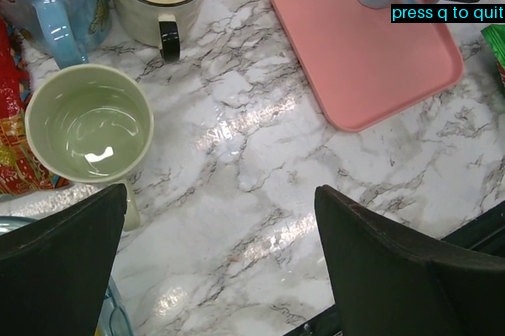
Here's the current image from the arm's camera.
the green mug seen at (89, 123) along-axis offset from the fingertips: 14.5 centimeters
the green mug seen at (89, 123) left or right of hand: Left
